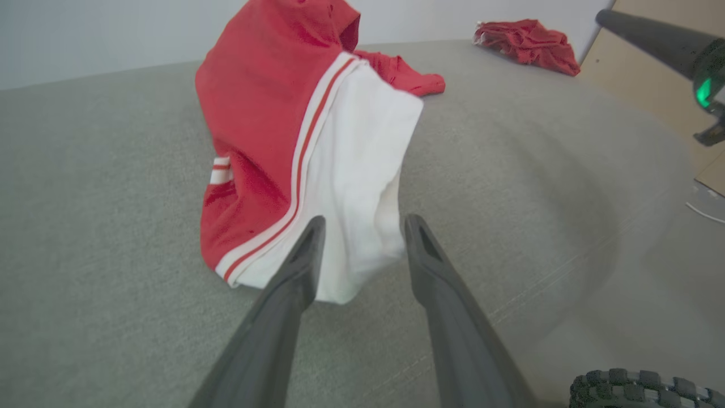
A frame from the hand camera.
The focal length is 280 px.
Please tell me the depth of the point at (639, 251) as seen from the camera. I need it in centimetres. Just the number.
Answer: 22.1
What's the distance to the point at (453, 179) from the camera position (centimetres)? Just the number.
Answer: 23.9
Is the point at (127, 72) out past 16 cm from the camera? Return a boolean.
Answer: true
